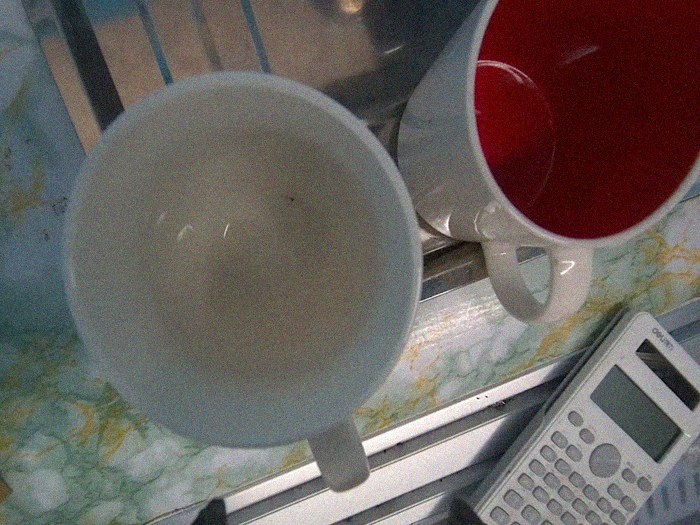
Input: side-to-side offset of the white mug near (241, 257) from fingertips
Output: Best guess: 1.6 in left.
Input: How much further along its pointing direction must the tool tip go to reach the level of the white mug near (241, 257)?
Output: Estimated 4.1 in.
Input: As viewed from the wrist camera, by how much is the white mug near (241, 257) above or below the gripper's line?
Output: A correction of 1.2 in up.
